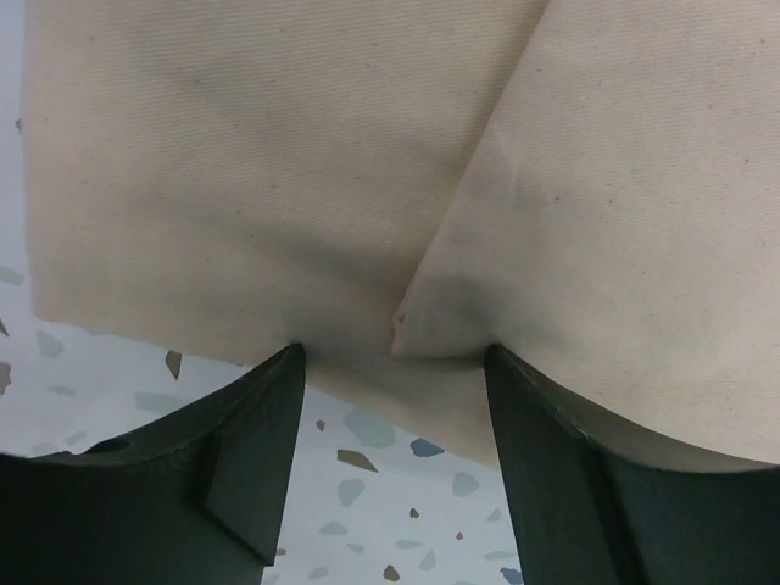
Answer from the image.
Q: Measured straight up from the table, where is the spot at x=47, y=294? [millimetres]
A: 0 millimeters
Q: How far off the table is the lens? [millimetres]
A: 129 millimeters
